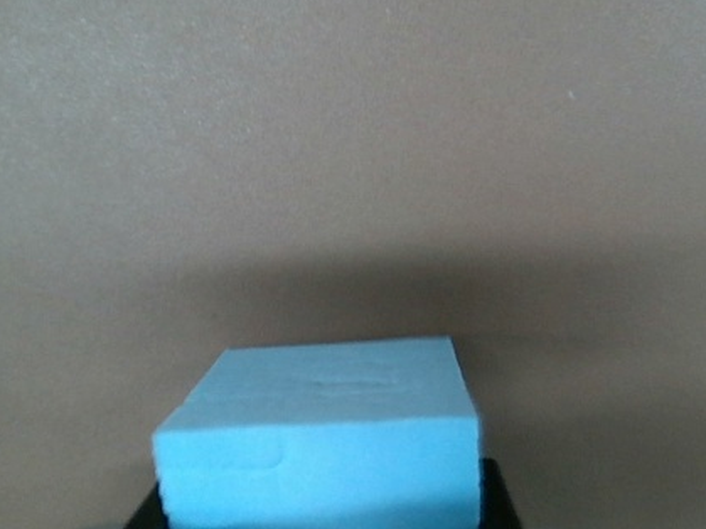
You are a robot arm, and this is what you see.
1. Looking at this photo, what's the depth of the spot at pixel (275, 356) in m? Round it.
0.17
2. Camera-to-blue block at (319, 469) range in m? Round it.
0.12
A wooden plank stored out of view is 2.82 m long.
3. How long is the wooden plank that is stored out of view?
2.82 m
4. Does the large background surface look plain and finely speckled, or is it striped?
plain and finely speckled
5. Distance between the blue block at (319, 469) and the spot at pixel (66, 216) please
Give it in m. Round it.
0.09
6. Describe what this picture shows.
A light blue block sits at the bottom of the view, with dark parts showing on either side of it, against a plain greyish-brown surface.
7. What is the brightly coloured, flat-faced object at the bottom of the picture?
a light blue block
